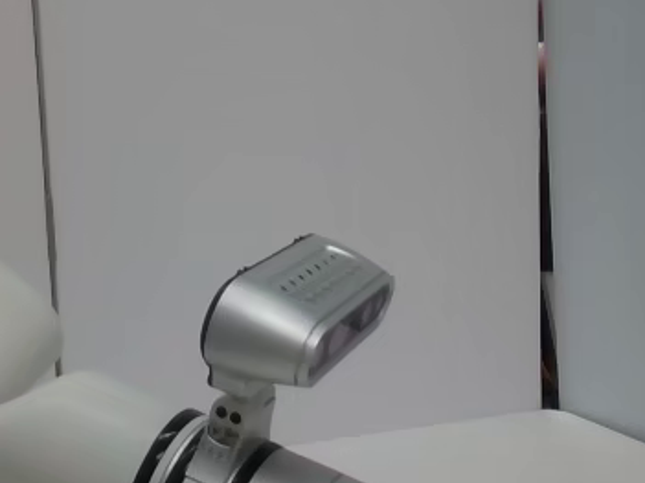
In terms of distance from the camera, by what margin does the surface at column 519, row 296 exceed the surface at column 111, row 399?
[A] 11.2cm [B] 24.0cm [C] 110.4cm [D] 51.5cm
D
Measure how far the surface at column 519, row 296 and the surface at column 563, row 107 are from each other.
[A] 32.7cm [B] 64.7cm [C] 16.5cm [D] 8.4cm
C
From this vantage point, how far off is the surface at column 574, row 44?
[A] 87.7cm [B] 48.8cm
A
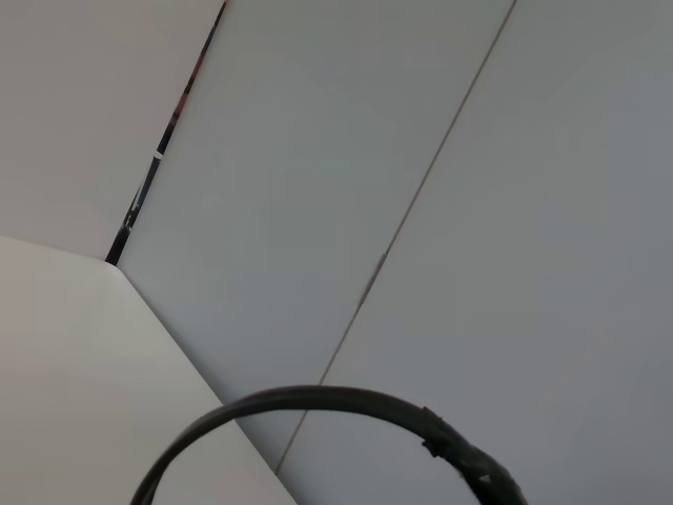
Measure how far the surface at column 511, row 174 and the surface at column 608, row 86 are from each other.
[A] 5.5cm [B] 8.1cm [C] 12.1cm
B
From this vantage point, how far off is the surface at column 326, row 107?
[A] 181.2cm [B] 59.5cm [C] 103.8cm [D] 316.2cm
B
